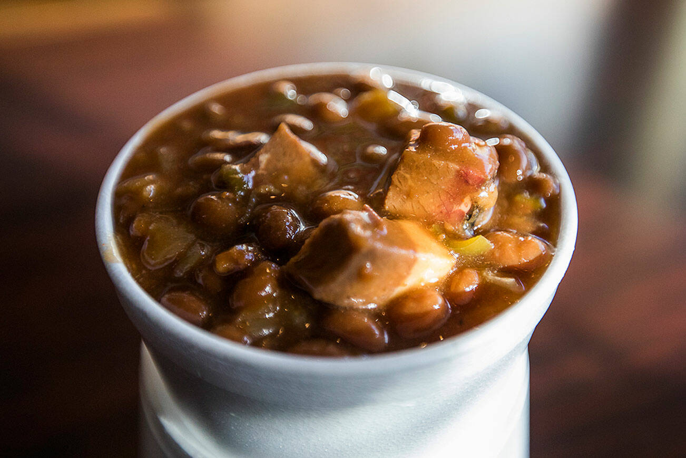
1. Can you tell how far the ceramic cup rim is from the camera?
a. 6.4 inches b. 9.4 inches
a.
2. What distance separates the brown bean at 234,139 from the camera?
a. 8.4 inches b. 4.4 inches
a.
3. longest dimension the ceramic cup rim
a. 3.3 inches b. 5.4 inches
a.
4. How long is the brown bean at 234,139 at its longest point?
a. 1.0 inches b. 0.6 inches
b.
